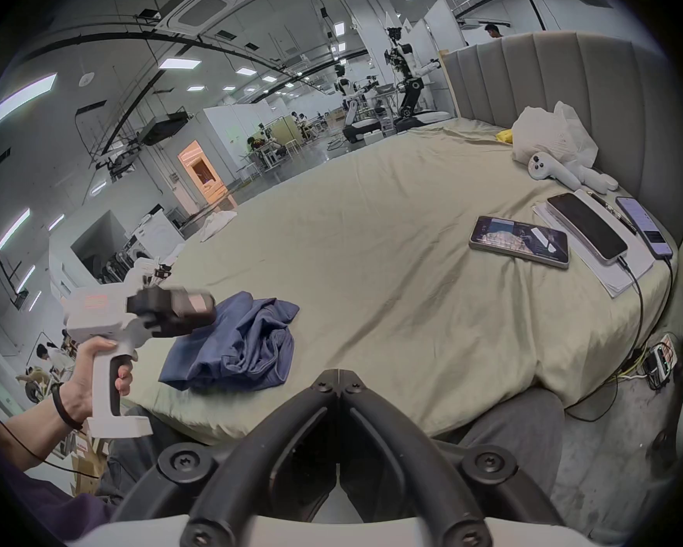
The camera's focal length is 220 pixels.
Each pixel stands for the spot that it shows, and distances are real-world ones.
The distance of pixel (256, 161) from pixel (372, 114) is about three hundred sixty-nine centimetres.
Seen from the camera, pixel (372, 114) lies at a depth of three hundred fifty-seven centimetres.
Straight-line distance, pixel (311, 331) to pixel (472, 324): twenty centimetres.
Of pixel (178, 322) and pixel (172, 244), the camera is closer to pixel (178, 322).
